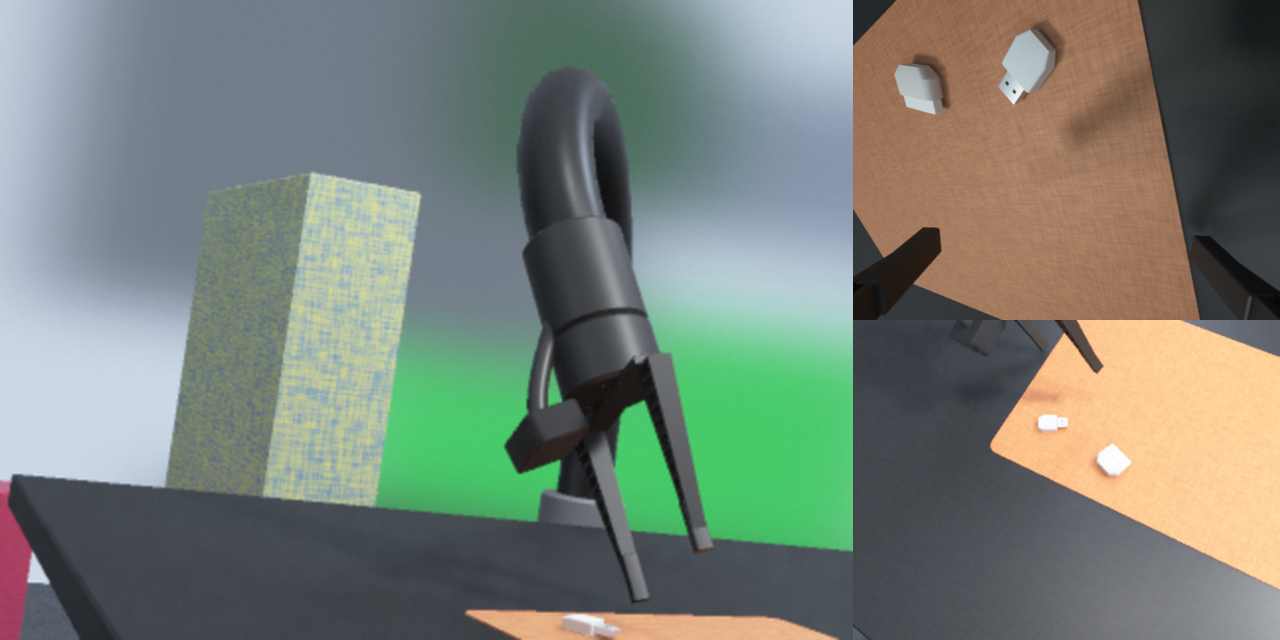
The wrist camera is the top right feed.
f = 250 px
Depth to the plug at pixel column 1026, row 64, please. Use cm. Looking through the camera, the plug at pixel column 1026, row 64 is about 10.6 cm away.
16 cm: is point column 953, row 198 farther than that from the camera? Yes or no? yes
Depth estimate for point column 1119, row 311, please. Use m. Relative to the camera, point column 1119, row 311 sits at a depth of 0.154 m.
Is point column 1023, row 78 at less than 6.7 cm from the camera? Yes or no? no
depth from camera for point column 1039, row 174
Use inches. Point column 1039, row 174 has a depth from the camera of 5.5 in.
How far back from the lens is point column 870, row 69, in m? From the viewpoint of this photo, point column 870, row 69 is 0.184 m away.
